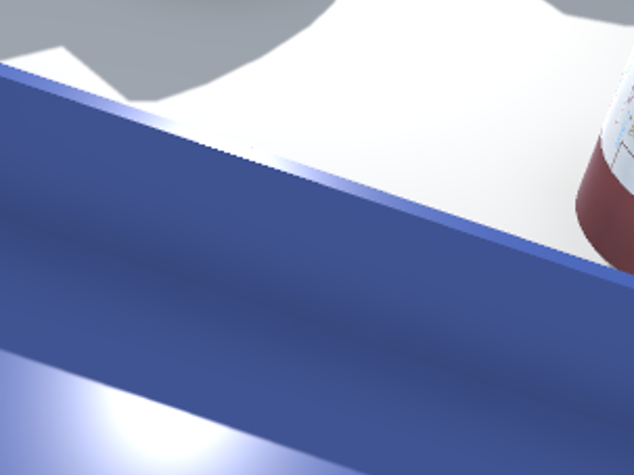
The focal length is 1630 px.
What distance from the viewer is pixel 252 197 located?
24.04 inches

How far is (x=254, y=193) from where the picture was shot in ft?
1.998

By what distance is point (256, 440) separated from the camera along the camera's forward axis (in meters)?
0.600

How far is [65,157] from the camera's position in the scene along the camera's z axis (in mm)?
625

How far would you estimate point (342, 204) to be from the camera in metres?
0.600

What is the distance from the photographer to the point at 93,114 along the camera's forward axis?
23.87 inches
